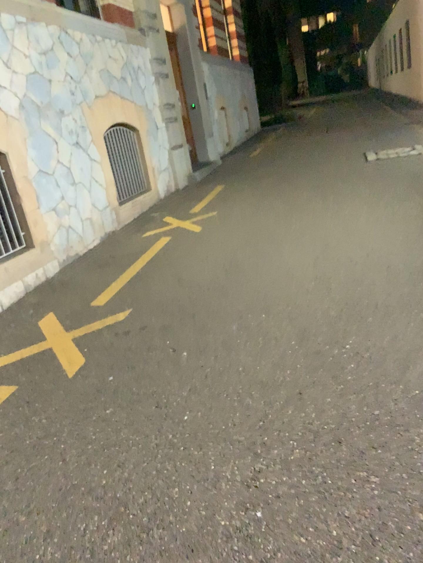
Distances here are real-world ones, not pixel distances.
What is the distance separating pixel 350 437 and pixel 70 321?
8.26 feet

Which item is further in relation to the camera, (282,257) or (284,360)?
(282,257)

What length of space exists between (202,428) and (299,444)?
1.59 ft

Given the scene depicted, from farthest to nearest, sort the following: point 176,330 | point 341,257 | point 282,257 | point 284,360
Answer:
point 282,257 > point 341,257 > point 176,330 > point 284,360

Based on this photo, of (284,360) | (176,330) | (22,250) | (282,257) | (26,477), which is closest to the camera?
(26,477)

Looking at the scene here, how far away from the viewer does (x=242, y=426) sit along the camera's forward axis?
2.27 m

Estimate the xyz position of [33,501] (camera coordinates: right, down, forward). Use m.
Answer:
(-0.77, 0.98, 2.05)

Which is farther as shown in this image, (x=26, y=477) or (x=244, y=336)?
(x=244, y=336)

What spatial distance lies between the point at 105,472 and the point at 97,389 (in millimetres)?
755

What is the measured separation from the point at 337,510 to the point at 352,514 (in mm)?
56

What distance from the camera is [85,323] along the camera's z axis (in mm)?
3732

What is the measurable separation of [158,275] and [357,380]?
2.45m

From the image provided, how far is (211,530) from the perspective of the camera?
5.73ft

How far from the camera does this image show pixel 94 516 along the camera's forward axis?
1.91 meters

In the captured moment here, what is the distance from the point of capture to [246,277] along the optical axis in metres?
4.10

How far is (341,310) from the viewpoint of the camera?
3.21 m

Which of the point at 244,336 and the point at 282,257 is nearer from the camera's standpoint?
the point at 244,336

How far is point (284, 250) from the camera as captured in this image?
4566 mm

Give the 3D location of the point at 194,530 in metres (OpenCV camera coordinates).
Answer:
(-0.06, 0.95, 1.76)

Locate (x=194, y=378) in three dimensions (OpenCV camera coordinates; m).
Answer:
(-0.10, 0.60, 2.76)

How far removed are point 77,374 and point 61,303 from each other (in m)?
1.41

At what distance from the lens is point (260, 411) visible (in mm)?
2363

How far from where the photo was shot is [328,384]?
2475mm
